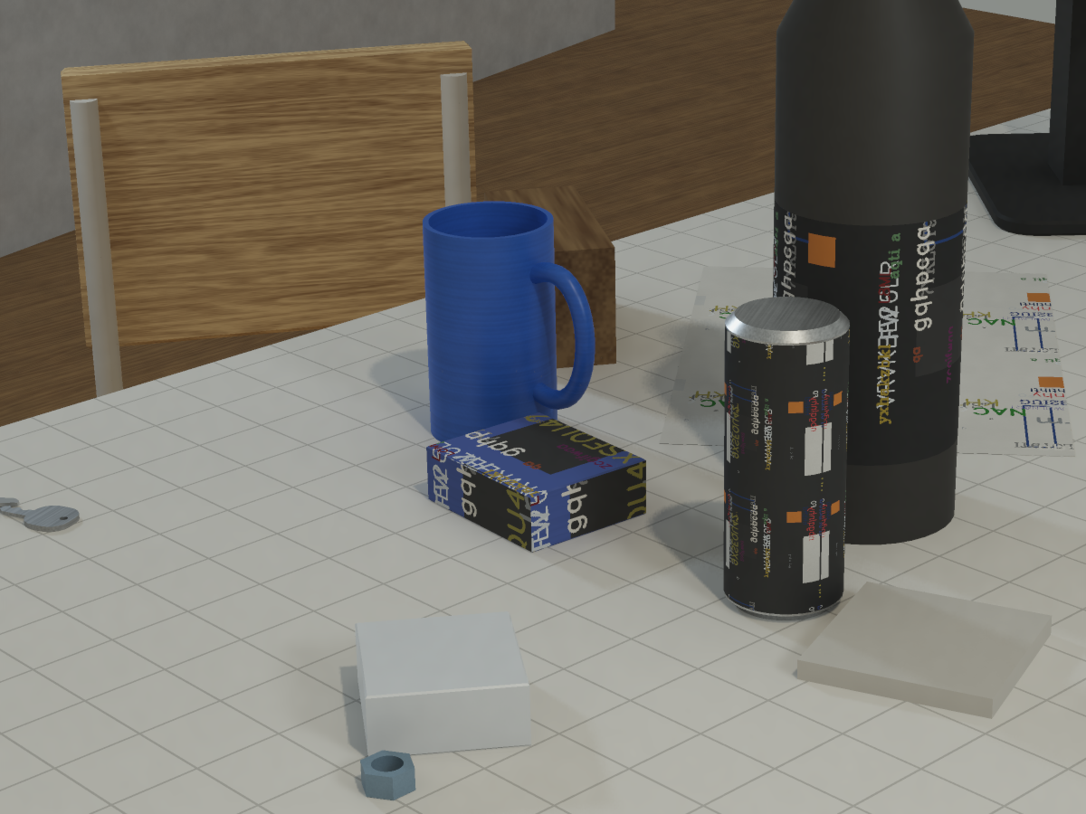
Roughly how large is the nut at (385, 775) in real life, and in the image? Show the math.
True size ≈ 2.0 cm
Opposite edges: (361, 775), (414, 775)
Size in the image = 414 − 361 = 53 px
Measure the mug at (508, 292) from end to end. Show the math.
True size ≈ 11.5 cm
Opposite edges: (505, 202), (514, 419)
Size in the image = √((514 − 505)² + (419 − 202)²) = 217 px
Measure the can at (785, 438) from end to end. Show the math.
True size ≈ 14.0 cm
Opposite edges: (783, 620), (787, 297)
Size in the image = √((787 − 783)² + (620 − 297)²) = 323 px
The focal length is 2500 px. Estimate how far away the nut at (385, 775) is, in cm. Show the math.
Distance from the camera = focal length × true size ÷ size in the image = 2500 × 2.0 ÷ 53 = 94.3 cm
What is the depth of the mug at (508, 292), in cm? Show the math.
Distance from the camera = focal length × true size ÷ size in the image = 2500 × 11.5 ÷ 217 = 132.5 cm
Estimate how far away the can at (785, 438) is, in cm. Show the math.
Distance from the camera = focal length × true size ÷ size in the image = 2500 × 14.0 ÷ 323 = 108.4 cm
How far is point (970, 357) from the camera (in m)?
1.393
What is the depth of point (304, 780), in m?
0.967
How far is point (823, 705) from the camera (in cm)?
101.5
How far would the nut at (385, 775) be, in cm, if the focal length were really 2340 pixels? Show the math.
Distance from the camera = focal length × true size ÷ size in the image = 2340 × 2.0 ÷ 53 = 88.3 cm
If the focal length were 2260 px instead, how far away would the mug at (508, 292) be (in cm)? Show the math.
Distance from the camera = focal length × true size ÷ size in the image = 2260 × 11.5 ÷ 217 = 119.8 cm
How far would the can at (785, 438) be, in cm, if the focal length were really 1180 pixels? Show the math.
Distance from the camera = focal length × true size ÷ size in the image = 1180 × 14.0 ÷ 323 = 51.1 cm
